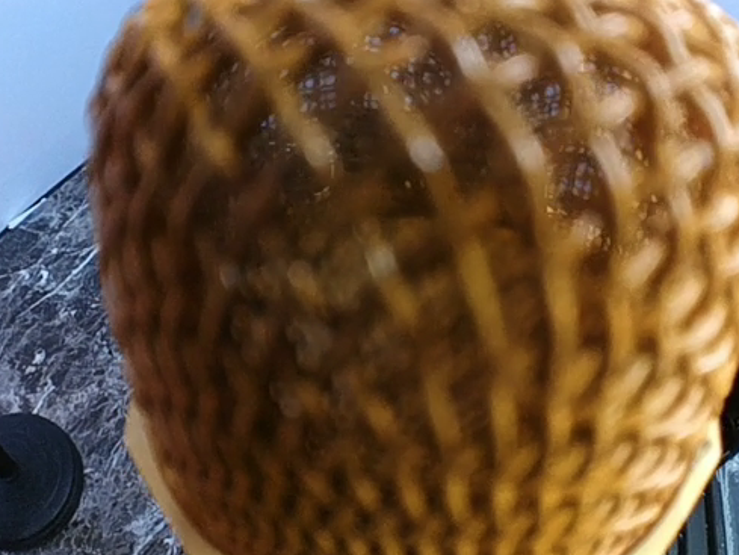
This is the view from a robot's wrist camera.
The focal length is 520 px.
- which one is more distant point (21, 437) or point (638, 61)
- Comparing point (638, 61) and point (21, 437), the more distant object is point (21, 437).
- How much larger is the depth of point (20, 74) than that of point (136, 539), in cm?
- In this image, point (20, 74) is behind point (136, 539) by roughly 18.4cm.
- Judging from the image, how far is point (85, 474) from point (136, 539), in cm?
- The 3D distance between point (85, 474) and point (136, 539) comes to 6.6cm.
- What's the depth to point (76, 428), in cm?
- Seen from the camera, point (76, 428) lies at a depth of 34.9cm.
- camera to point (85, 474) distance pls
[cm]
- The picture puts point (85, 474) at a depth of 32.4cm.
- How far does point (41, 94) lie from the point of view of this shot, in cm?
- Point (41, 94) lies at roughly 52.5cm from the camera.
